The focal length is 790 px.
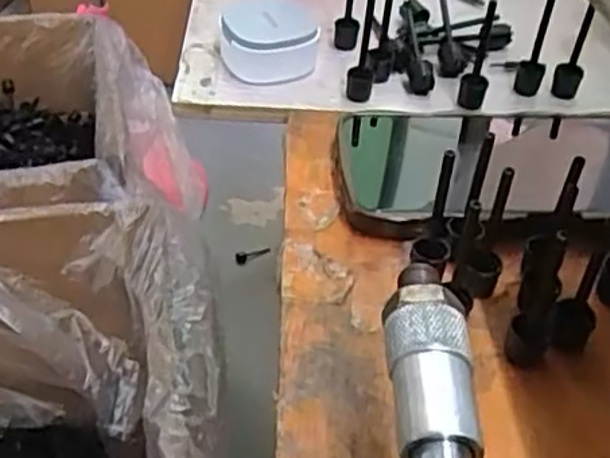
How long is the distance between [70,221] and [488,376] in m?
0.514

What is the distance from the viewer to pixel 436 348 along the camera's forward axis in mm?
224

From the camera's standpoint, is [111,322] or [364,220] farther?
[111,322]

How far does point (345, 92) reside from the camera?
435 mm

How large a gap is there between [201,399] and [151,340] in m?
0.072

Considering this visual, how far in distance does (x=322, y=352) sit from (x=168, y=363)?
0.320 m

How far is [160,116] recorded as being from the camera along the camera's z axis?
1.080 m

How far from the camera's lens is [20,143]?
93.9 centimetres

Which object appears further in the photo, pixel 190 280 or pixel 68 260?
pixel 68 260

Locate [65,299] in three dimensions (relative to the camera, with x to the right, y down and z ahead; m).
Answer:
(-0.234, 0.069, 0.767)

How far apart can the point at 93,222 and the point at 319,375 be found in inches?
18.73

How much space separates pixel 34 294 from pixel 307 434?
53.6cm

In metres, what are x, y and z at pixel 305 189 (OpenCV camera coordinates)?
(0.000, -0.019, 0.377)

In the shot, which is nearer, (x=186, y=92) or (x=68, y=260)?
(x=186, y=92)

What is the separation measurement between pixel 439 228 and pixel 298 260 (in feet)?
0.203

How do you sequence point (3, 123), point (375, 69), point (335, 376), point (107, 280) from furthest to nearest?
point (3, 123) → point (107, 280) → point (375, 69) → point (335, 376)

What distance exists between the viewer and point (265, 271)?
1302 mm

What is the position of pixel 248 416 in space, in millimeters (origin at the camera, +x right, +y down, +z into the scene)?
(-86, 275, 1201)

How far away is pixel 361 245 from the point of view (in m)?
0.353

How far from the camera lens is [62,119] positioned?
1.040m

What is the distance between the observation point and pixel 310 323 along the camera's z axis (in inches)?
12.59

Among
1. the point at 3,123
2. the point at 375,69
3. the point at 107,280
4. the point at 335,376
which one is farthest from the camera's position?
the point at 3,123

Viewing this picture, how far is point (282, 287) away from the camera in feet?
1.100
